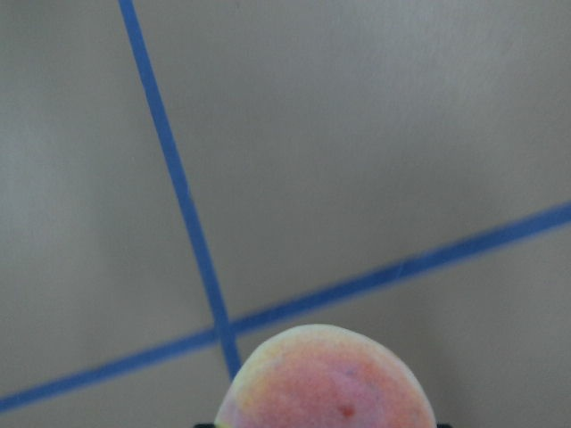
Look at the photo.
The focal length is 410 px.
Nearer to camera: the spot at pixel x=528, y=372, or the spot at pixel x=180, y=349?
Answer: spot at pixel x=528, y=372
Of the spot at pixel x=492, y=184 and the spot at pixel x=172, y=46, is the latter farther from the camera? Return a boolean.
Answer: true
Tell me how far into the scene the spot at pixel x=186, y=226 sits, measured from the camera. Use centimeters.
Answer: 27.1
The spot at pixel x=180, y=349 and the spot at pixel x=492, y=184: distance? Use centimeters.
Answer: 21.2
